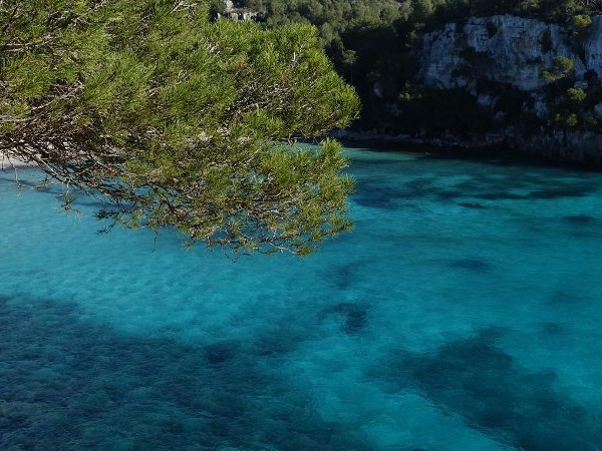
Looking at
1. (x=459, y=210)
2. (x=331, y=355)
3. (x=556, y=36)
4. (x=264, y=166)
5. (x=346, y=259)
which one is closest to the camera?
(x=264, y=166)

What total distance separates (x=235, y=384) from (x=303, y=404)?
1.73 meters

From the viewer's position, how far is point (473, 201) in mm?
29716

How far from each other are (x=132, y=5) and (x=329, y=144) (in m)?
2.65

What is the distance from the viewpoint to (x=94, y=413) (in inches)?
482

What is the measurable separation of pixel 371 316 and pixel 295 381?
4164mm

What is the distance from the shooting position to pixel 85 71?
5.46 metres

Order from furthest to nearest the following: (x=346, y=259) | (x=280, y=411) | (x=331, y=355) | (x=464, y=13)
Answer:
(x=464, y=13), (x=346, y=259), (x=331, y=355), (x=280, y=411)

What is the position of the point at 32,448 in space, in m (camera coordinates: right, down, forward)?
(-4.81, 4.00, 11.20)

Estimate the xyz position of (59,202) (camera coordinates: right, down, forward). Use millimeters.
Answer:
(-11699, -1190, 29205)

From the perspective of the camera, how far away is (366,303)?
58.3 feet

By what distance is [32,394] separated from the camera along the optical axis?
42.5 feet

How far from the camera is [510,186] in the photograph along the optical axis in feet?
108

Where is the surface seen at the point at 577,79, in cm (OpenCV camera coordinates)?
(2096, -1106, 4096)

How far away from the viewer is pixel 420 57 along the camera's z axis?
52625mm

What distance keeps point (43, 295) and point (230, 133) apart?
14021 millimetres

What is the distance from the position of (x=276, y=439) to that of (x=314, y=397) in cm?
171

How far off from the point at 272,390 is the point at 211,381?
4.80 feet

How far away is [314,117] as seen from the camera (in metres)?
7.48

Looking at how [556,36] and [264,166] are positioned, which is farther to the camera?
[556,36]

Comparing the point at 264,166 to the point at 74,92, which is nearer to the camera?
the point at 74,92

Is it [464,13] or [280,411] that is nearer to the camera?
[280,411]

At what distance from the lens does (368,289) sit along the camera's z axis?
18857 mm
